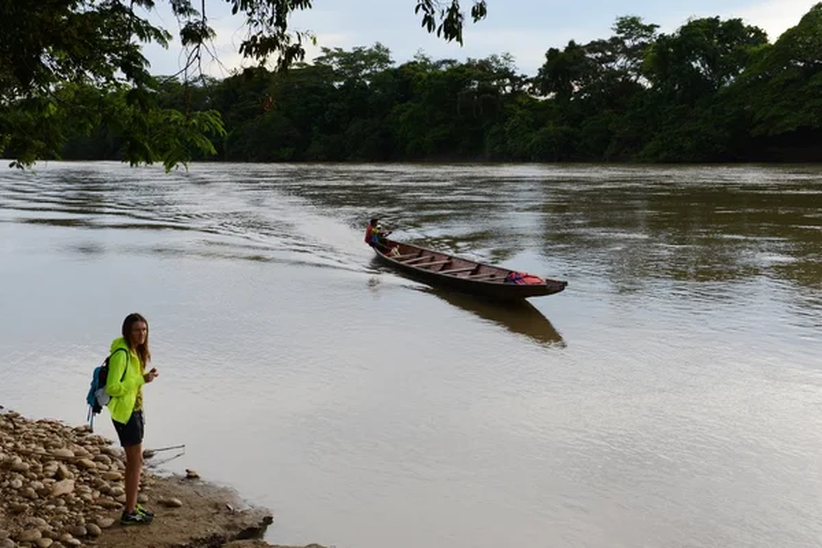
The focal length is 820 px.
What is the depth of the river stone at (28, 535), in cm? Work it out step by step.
Endpoints: (16, 537), (42, 534)
Actual size ≈ 16.3 cm
Size in pixels = √((42 - 16)² + (537 - 534)²) = 26 px
Distance from the camera = focal length · actual size / size in pixels = 820 · 16.3 / 26 = 514.1 cm
